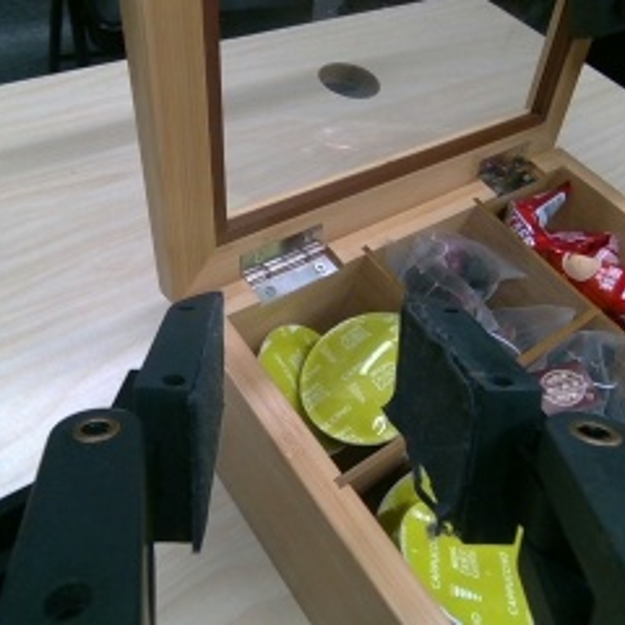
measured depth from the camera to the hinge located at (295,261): 218 mm
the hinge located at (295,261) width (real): 19 mm
